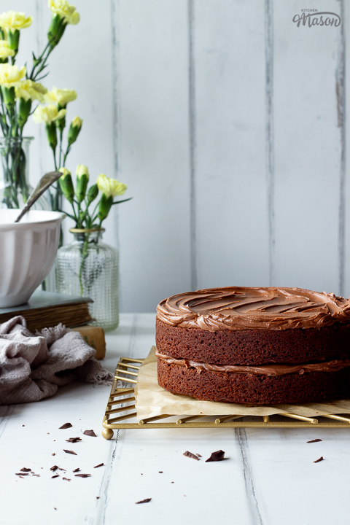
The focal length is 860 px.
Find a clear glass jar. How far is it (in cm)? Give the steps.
Pixel: (90, 275)
Edge pixels: (73, 228), (111, 329)
Span in the image = sqrt((111 - 73)^2 + (329 - 228)^2) = 108 px
Actual span: about 14.2 cm
Depth = focal length * actual span / span in the image = 860 * 14.2 / 108 = 113.1 cm
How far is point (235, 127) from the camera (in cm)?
128.1
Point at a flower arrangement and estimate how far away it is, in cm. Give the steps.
Pixel: (90, 241)
Edge pixels: (83, 164), (100, 324)
Span in the image = sqrt((100 - 83)^2 + (324 - 164)^2) = 161 px
Actual span: about 21.2 cm
Depth = focal length * actual span / span in the image = 860 * 21.2 / 161 = 113.2 cm
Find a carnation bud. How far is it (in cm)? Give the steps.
Pixel: (82, 181)
Edge pixels: (80, 201), (82, 164)
Span in the image = sqrt((82 - 80)^2 + (201 - 164)^2) = 37 px
Actual span: about 4.9 cm
Depth = focal length * actual span / span in the image = 860 * 4.9 / 37 = 113.9 cm
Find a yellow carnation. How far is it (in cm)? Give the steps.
Pixel: (47, 114)
Edge pixels: (33, 116), (65, 112)
Span in the image = sqrt((65 - 33)^2 + (116 - 112)^2) = 32 px
Actual span: about 4.3 cm
Depth = focal length * actual span / span in the image = 860 * 4.3 / 32 = 115.6 cm
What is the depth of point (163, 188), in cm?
129.9
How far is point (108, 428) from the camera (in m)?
0.80
